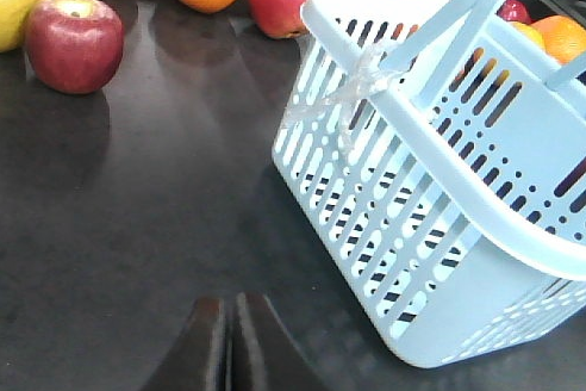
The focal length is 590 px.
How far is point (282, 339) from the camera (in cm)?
9.5
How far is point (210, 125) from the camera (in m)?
0.54
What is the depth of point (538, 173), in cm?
47.0
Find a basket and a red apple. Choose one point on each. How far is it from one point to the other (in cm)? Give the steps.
Basket: pixel (453, 162), depth ~ 30.9 cm
Red apple: pixel (74, 33), depth ~ 46.5 cm
Gap in the image plane ~ 26.2 cm
Depth gap = 46.5 - 30.9 = 15.6 cm
Straight-line distance = sqrt(gap in the image plane**2 + depth gap**2) = sqrt(26.2**2 + 15.6**2) = 30.5 cm
